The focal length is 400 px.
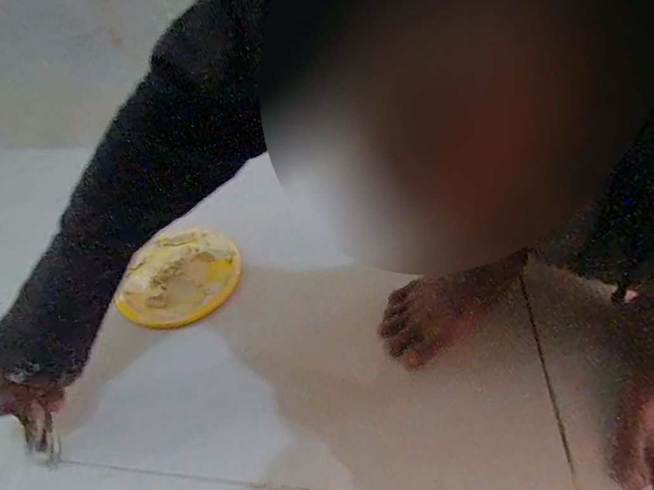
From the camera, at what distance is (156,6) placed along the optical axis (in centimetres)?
28.4

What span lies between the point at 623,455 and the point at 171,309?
0.562m

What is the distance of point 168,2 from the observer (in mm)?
285

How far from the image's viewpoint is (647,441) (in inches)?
16.48

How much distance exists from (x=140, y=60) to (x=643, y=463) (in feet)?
2.078

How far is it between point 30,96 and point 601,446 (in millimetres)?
658

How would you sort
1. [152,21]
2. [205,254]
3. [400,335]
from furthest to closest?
[205,254], [400,335], [152,21]

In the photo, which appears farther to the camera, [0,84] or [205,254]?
[205,254]

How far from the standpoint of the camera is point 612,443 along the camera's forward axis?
1.390ft

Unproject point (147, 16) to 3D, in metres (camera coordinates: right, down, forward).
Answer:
(-0.132, -0.167, 0.293)

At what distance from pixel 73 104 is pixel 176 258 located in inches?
11.22

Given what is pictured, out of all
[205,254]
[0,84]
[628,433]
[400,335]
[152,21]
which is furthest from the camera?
[205,254]

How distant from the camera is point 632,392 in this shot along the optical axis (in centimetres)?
42.8

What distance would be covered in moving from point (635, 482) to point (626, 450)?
0.093 feet

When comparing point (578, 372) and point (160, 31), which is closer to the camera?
point (160, 31)

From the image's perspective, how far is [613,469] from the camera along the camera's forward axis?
0.417 metres

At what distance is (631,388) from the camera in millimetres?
428

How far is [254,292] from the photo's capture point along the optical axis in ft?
1.986

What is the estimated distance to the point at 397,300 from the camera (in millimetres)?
566

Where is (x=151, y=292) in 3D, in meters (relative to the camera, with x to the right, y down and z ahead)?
(-0.259, 0.069, 0.588)

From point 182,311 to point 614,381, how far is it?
53.2cm

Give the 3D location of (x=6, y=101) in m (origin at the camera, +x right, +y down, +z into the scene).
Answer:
(-0.291, -0.130, 0.361)
